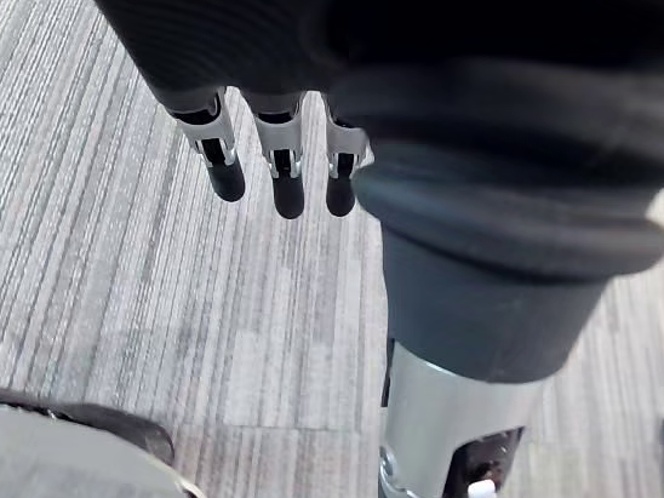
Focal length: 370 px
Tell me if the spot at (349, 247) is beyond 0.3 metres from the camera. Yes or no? Yes.
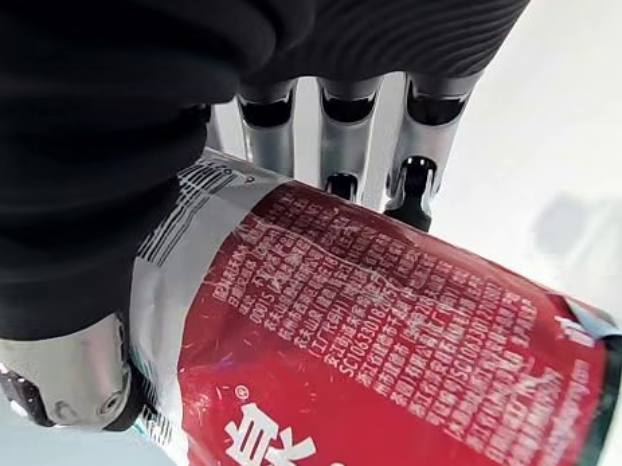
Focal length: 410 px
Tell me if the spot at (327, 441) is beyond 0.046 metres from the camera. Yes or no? Yes.
